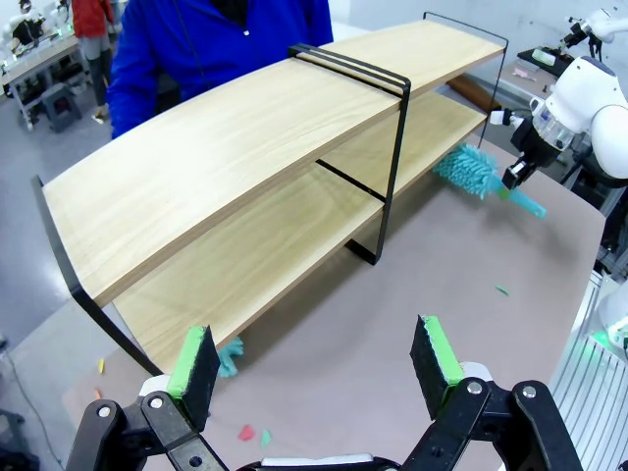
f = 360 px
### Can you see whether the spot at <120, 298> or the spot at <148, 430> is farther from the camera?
the spot at <120, 298>

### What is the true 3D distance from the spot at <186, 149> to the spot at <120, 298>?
23.9 centimetres

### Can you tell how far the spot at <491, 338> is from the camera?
55.8 centimetres

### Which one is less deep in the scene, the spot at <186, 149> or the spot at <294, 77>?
the spot at <186, 149>

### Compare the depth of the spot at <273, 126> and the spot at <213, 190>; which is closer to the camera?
the spot at <213, 190>

